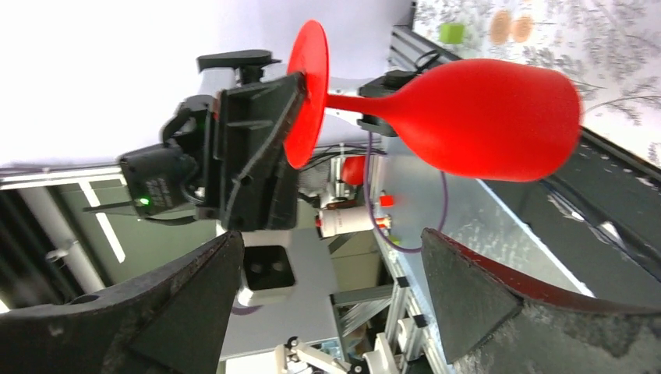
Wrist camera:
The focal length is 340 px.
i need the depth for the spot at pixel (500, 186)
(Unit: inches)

Roughly 17.3 inches from the viewpoint.

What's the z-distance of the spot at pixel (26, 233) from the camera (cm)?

239.2 centimeters or so.

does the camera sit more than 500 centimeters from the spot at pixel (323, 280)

no

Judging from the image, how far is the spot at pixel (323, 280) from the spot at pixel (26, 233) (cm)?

Around 218.0 centimeters, point to point.

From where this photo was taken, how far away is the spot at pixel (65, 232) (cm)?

261.0 centimeters or so.

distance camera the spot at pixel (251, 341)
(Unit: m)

2.323 meters or so.

